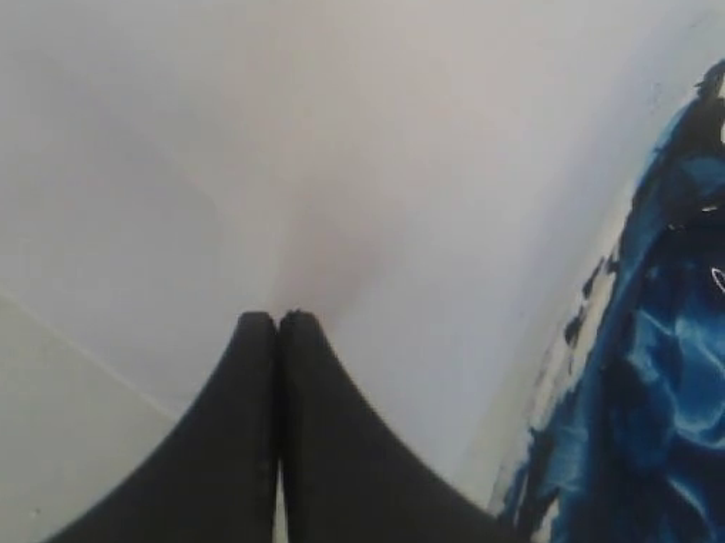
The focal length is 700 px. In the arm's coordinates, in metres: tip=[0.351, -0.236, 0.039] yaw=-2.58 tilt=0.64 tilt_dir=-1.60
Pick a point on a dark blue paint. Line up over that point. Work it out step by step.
Dark blue paint: pixel (628, 455)
Where the gripper would land: (244, 356)
Error right in the picture ≈ 0.090 m
Error up in the picture ≈ -0.024 m
Picture right, in the arm's axes = (cos(yaw), sin(yaw)) = (cos(-2.58), sin(-2.58)) = (-0.846, -0.533)
Picture up, in the arm's axes = (-sin(yaw), cos(yaw)) = (0.533, -0.846)
Move = error right * picture right + error up * picture up = 0.090 * (-0.846, -0.533) + (-0.024) * (0.533, -0.846) = (-0.089, -0.028) m
Goal = tip + move = (0.351, -0.236) + (-0.089, -0.028) = (0.262, -0.264) m
Length of the move = sqrt((-0.089)^2 + (-0.028)^2) = 0.093 m
Lined up to begin with (within 0.02 m)? 0.093 >= 0.02, so no
